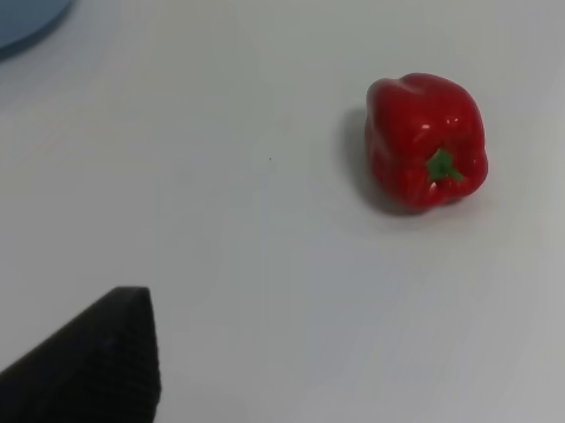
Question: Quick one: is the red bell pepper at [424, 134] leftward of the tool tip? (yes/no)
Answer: no

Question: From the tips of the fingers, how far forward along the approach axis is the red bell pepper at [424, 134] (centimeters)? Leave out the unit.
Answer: 30.3

